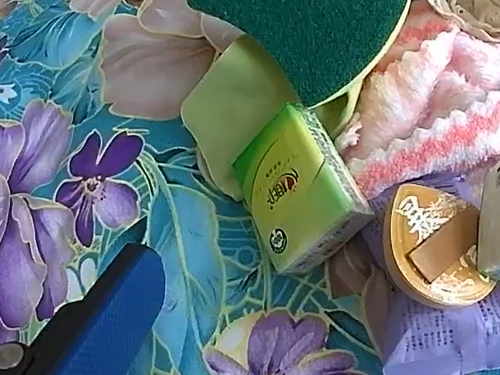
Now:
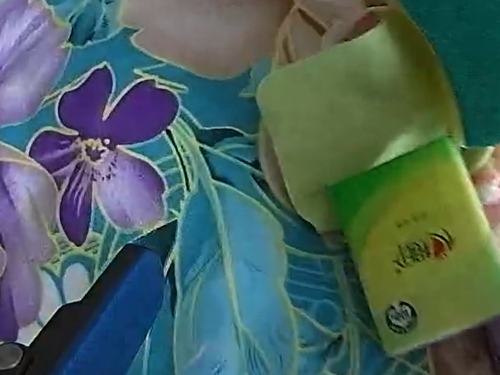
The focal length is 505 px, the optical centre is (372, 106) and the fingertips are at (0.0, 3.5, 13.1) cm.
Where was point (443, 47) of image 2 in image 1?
[266, 42]
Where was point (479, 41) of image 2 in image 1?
[292, 29]
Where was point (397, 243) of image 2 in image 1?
[268, 188]
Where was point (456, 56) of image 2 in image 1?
[277, 45]
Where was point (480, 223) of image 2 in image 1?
[316, 158]
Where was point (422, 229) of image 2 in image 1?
[279, 173]
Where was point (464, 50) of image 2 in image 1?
[282, 39]
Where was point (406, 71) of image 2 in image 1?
[258, 67]
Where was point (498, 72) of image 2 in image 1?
[311, 47]
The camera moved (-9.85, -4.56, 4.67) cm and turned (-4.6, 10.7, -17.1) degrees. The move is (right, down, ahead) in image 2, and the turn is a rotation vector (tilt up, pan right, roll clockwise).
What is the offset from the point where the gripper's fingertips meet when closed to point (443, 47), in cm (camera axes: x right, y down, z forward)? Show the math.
In image 1: (266, 42)
Lens distortion: small
With the camera's turn undone = (266, 42) rotated by (4.6, -10.7, 17.1) degrees = (193, -49)
Shift in x = 193 − 443 = -250 px
Pixels from centre = 193 − 372 = -179 px
Depth = (focal length × move right − pixels from centre × move ahead) / shift = (505 × (-9.85) − (-179) × 4.67) / (-250) = (-4974.25 − (-835.93)) / (-250) = -4138.32 / (-250) = 16.6 cm
Right of the camera = (x − centre x) × depth / focal length = (443 − 372) × 16.6 / 505 = 2.3 cm
Down from the camera = (y − centre y) × depth / focal length = (47 − 106) × 16.6 / 505 = -1.9 cm
Offset = (right, down, depth) − fingertips = (2.3, -1.9, 16.6) − (0.0, 3.5, 13.1) = (2.3, -5.4, 3.5) cm
Would the fingertips close on that exact spot? no
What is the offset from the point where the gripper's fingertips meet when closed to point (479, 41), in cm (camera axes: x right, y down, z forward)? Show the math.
In image 1: (292, 29)
Lens distortion: small
With the camera's turn undone = (292, 29) rotated by (4.6, -10.7, 17.1) degrees = (225, -53)
Shift in x = 225 − 479 = -254 px
Pixels from centre = 225 − 372 = -147 px
Depth = (focal length × move right − pixels from centre × move ahead) / shift = (505 × (-9.85) − (-147) × 4.67) / (-254) = (-4974.25 − (-686.49)) / (-254) = -4287.76 / (-254) = 16.9 cm
Right of the camera = (x − centre x) × depth / focal length = (479 − 372) × 16.9 / 505 = 3.6 cm
Down from the camera = (y − centre y) × depth / focal length = (41 − 106) × 16.9 / 505 = -2.2 cm
Offset = (right, down, depth) − fingertips = (3.6, -2.2, 16.9) − (0.0, 3.5, 13.1) = (3.6, -5.7, 3.8) cm
Would the fingertips close on that exact spot? no
